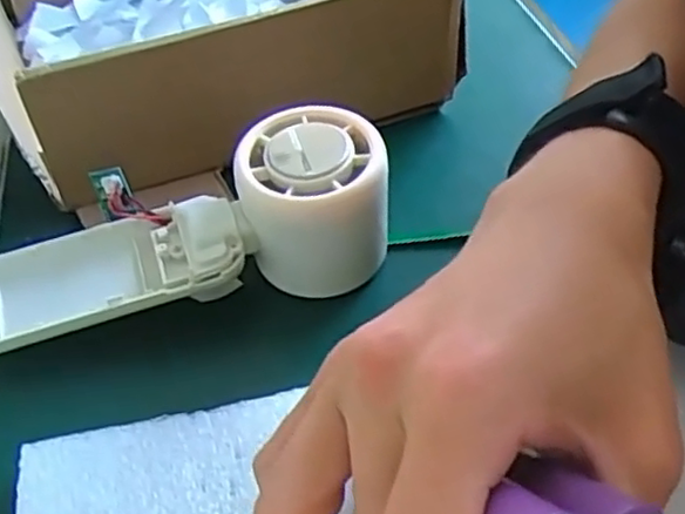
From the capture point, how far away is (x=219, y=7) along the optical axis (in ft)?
1.384

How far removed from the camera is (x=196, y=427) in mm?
251

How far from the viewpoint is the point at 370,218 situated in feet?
0.917

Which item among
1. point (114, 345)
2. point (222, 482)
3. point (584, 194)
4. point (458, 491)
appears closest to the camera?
point (458, 491)

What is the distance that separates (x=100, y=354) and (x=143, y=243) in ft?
0.155

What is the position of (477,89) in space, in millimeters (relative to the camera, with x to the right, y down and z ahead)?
(71, -88, 405)

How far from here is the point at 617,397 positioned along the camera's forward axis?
0.172m

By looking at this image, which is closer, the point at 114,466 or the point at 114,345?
the point at 114,466

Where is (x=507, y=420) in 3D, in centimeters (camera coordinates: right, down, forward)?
(3.3, 3.3, 15.6)

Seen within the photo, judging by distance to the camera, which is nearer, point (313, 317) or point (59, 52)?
point (313, 317)

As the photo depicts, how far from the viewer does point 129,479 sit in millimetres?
239

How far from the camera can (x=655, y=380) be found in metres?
0.179

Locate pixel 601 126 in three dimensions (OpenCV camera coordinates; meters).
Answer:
(0.083, -0.042, 0.248)

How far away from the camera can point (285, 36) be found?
325 millimetres

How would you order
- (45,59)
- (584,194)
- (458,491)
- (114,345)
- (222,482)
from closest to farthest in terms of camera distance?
1. (458,491)
2. (584,194)
3. (222,482)
4. (114,345)
5. (45,59)

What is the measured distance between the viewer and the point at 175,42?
305 millimetres

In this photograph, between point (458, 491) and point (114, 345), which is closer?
point (458, 491)

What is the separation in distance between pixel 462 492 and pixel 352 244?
5.65 inches

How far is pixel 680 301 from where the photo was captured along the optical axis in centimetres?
24.5

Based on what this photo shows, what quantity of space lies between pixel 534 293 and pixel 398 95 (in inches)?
8.35

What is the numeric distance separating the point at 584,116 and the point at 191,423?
163mm

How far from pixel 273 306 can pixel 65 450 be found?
9.6 centimetres
